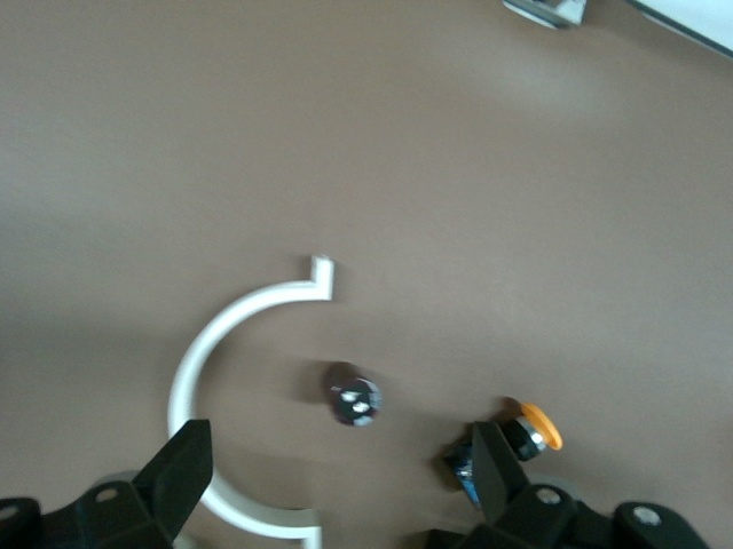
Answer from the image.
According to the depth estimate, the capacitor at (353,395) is 25.7 centimetres from the camera.
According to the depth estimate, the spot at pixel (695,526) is 37.9 centimetres from the camera.
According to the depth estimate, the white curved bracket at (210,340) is 25.9 centimetres from the camera.
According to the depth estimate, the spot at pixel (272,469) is 29.3 centimetres from the camera.
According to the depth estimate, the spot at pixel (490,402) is 33.0 centimetres from the camera.
